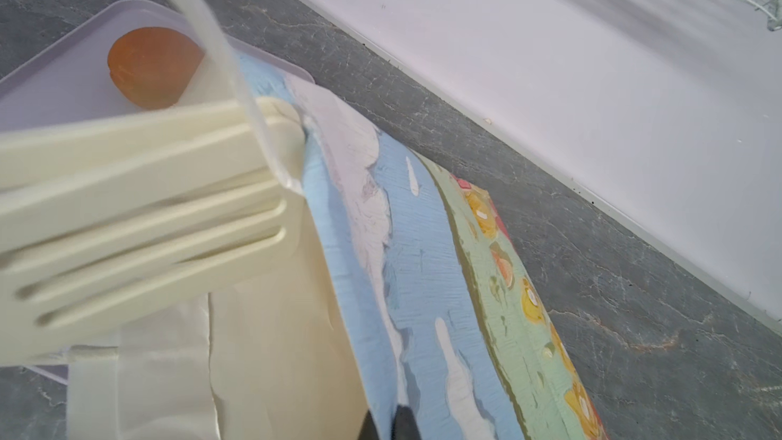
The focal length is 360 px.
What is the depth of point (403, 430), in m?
0.08
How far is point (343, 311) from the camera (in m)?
0.09
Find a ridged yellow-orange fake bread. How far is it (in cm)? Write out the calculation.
Position in the image: (155, 57)
Edges: (130, 100), (170, 29)
Size in pixels = sqrt((170 - 130)^2 + (100 - 29)^2) = 81 px
Actual size: about 8.8 cm
Depth = focal length * actual size / size in pixels = 360 * 8.8 / 81 = 39.1 cm
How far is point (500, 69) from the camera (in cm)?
47.7
